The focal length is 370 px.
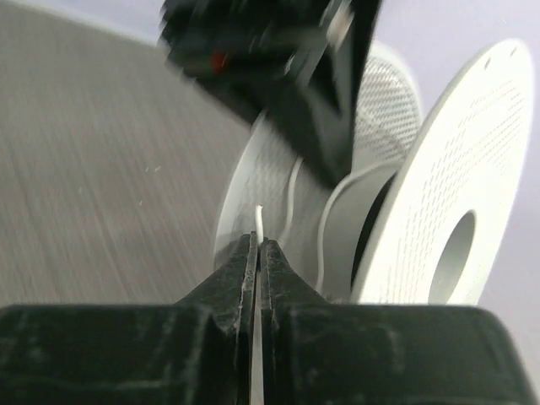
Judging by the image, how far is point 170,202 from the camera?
484 millimetres

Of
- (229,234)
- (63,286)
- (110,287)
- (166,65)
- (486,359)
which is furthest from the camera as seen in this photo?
(166,65)

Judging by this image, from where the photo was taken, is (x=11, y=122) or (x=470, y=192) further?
(x=11, y=122)

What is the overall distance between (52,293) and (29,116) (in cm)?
19.9

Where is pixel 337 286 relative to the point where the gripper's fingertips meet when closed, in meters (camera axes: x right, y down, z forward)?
(0.038, 0.024, 0.029)

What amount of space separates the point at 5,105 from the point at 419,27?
666mm

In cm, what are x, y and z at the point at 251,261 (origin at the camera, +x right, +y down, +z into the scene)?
(-0.6, 1.8, 11.3)

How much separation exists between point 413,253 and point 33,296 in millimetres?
323

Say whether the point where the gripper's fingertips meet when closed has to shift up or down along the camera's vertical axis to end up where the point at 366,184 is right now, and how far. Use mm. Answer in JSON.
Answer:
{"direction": "up", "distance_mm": 26}

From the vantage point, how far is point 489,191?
0.17 meters

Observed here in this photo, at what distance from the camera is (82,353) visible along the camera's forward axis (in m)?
0.03

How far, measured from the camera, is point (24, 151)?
368 millimetres

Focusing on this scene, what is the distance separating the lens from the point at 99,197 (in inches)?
16.06

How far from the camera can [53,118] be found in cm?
41.3

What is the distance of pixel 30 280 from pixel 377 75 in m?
0.33

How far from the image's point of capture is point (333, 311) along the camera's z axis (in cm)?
3.4

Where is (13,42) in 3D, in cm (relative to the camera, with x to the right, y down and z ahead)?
(-30.0, -18.7, 42.0)

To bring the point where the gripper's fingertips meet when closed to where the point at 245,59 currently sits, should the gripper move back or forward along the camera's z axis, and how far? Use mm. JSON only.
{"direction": "back", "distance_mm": 30}

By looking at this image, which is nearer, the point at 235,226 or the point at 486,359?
the point at 486,359

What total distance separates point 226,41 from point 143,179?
38.5 cm

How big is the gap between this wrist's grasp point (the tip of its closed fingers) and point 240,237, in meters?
0.01

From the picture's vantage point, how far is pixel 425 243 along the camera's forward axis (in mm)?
133

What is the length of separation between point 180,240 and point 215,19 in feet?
1.24

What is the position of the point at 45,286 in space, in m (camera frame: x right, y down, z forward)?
(-0.203, 0.076, 0.324)

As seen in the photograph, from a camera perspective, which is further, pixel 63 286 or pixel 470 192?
pixel 63 286

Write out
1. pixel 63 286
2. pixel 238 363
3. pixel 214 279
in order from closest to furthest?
pixel 238 363 < pixel 214 279 < pixel 63 286

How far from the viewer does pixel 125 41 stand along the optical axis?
1.884ft
